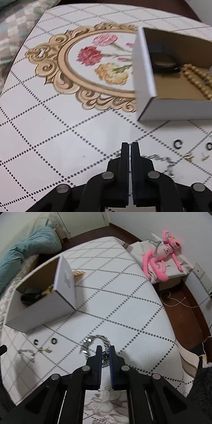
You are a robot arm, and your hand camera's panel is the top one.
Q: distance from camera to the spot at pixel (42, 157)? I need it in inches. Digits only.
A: 6.8
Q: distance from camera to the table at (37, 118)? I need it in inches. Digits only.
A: 7.7
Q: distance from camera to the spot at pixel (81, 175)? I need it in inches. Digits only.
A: 6.5
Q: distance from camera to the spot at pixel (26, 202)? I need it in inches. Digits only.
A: 5.7
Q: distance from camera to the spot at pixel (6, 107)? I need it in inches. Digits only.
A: 7.9
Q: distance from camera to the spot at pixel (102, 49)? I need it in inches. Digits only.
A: 9.9
